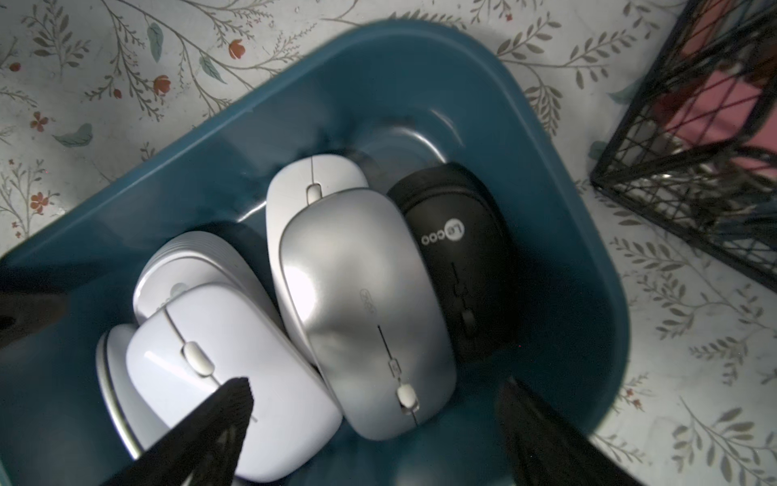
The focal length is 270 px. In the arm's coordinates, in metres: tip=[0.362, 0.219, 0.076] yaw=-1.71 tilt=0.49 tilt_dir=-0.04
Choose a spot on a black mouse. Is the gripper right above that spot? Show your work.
Black mouse: at (446, 205)
Going straight down, the gripper lands at: (384, 330)
Offset right in the image ≈ 0.029 m
Offset up in the image ≈ 0.066 m
Image right, in the arm's axes = (cos(yaw), sin(yaw)) = (cos(-1.71), sin(-1.71)) = (-0.139, -0.990)
Image up, in the arm's axes = (-sin(yaw), cos(yaw)) = (0.990, -0.139)
Move = offset right × image right + offset up × image up = 0.029 × (-0.139, -0.990) + 0.066 × (0.990, -0.139) = (0.061, -0.038) m
New position = tip + move = (0.362, 0.219) + (0.061, -0.038) = (0.423, 0.181) m
Distance to move = √(0.061² + (-0.038)²) = 0.072 m
Lined up (within 0.02 m)? 0.072 ≥ 0.02, so no
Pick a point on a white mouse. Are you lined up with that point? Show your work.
White mouse: at (317, 176)
Going straight down, the gripper lands at: (384, 330)
Offset right in the image ≈ -0.032 m
Offset up in the image ≈ 0.078 m
Image right, in the arm's axes = (cos(yaw), sin(yaw)) = (cos(-1.71), sin(-1.71)) = (-0.139, -0.990)
Image up, in the arm's axes = (-sin(yaw), cos(yaw)) = (0.990, -0.139)
Move = offset right × image right + offset up × image up = -0.032 × (-0.139, -0.990) + 0.078 × (0.990, -0.139) = (0.082, 0.021) m
New position = tip + move = (0.362, 0.219) + (0.082, 0.021) = (0.444, 0.240) m
Distance to move = √(0.082² + 0.021²) = 0.085 m
Lined up (within 0.02 m)? 0.085 ≥ 0.02, so no
